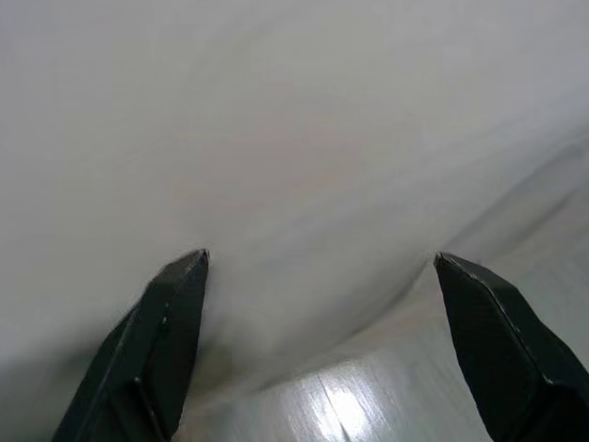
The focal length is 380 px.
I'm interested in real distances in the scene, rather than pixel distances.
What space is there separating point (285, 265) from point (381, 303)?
0.099ft

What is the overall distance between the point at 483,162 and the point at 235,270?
81 mm

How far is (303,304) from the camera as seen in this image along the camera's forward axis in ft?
0.383

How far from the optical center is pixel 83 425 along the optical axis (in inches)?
2.40

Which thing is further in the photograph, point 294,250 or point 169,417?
point 294,250

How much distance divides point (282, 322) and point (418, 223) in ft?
0.173

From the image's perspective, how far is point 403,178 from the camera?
0.120 meters

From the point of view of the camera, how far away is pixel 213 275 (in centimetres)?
10.5

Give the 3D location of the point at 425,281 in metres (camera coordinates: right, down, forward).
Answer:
(0.038, 0.017, 0.111)

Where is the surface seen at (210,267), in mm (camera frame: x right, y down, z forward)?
(-23, 13, 105)

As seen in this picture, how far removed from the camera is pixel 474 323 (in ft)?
0.301

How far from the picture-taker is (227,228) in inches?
4.38

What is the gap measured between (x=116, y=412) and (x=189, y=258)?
0.040 m

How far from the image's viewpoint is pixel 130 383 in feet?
0.219

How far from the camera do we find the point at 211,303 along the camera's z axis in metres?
0.104

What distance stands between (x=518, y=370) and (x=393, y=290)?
1.60 inches

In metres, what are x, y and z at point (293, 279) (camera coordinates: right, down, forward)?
(0.000, 0.017, 0.113)

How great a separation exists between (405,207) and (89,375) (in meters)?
0.090

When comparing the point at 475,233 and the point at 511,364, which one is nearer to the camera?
the point at 511,364

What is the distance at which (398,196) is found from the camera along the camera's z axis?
118 mm

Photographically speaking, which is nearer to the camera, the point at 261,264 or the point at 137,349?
the point at 137,349
